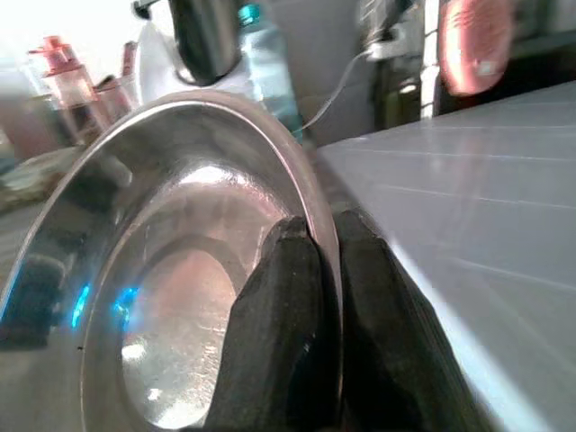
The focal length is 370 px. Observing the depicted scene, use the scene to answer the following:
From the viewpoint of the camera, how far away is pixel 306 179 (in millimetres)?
86

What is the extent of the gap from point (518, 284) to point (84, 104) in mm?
808

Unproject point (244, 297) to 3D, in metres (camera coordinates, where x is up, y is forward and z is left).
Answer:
(-0.016, 0.070, 0.008)

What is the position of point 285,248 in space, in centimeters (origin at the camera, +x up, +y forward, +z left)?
(-0.7, 7.3, 0.0)

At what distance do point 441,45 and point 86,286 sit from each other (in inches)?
21.87

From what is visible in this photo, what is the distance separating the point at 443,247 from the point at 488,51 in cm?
38.7

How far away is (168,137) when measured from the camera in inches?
5.81

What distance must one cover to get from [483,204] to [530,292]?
12.1cm

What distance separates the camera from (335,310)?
71mm

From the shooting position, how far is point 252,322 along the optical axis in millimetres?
62

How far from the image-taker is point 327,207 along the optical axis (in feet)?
0.272

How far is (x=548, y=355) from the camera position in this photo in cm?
18.7

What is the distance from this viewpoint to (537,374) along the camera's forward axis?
17.9 cm

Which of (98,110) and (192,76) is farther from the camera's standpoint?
(98,110)

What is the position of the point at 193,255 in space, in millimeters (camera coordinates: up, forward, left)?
(-18, 156, 40)

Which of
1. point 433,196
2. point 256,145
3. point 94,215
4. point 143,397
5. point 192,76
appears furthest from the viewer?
point 192,76

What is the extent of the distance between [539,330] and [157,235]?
210 millimetres

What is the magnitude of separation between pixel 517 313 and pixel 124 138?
0.231 meters

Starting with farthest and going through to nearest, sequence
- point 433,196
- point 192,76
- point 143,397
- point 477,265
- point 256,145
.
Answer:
point 192,76, point 433,196, point 477,265, point 143,397, point 256,145

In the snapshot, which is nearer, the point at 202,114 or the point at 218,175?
the point at 202,114

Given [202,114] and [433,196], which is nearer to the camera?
[202,114]

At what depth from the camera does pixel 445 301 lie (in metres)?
0.236

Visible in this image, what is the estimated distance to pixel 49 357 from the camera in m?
0.159
